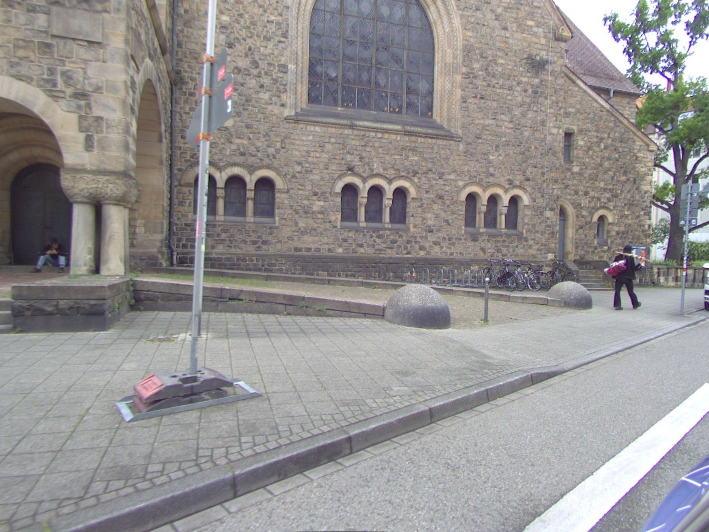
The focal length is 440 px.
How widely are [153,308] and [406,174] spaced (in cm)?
1152

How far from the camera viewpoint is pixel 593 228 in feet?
69.9

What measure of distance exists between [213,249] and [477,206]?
35.6ft

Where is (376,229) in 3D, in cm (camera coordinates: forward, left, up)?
(1697, -84, 136)

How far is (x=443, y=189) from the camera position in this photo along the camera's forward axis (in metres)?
17.7

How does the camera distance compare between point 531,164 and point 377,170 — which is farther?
point 531,164

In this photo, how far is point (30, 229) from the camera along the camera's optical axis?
12877 mm

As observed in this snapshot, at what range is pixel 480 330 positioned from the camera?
8306 millimetres

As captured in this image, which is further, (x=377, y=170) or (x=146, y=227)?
(x=377, y=170)

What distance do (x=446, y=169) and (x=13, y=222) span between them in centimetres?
1487

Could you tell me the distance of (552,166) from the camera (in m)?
19.2

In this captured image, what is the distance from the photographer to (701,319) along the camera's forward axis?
11.6m

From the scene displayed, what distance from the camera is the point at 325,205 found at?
1629 cm

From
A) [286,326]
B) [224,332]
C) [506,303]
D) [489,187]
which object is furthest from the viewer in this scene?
[489,187]

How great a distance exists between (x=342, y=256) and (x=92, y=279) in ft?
32.7

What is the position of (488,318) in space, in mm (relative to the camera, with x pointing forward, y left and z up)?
(9652, -2909, -1099)

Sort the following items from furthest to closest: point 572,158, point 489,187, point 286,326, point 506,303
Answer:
point 572,158, point 489,187, point 506,303, point 286,326

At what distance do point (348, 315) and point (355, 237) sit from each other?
328 inches

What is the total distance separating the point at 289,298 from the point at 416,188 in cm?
1016

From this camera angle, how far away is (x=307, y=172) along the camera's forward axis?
16.1 metres

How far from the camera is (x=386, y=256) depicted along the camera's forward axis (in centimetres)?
1702

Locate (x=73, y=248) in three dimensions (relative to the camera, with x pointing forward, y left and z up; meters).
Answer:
(7.78, 5.08, 0.30)

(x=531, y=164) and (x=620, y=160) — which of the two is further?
(x=620, y=160)
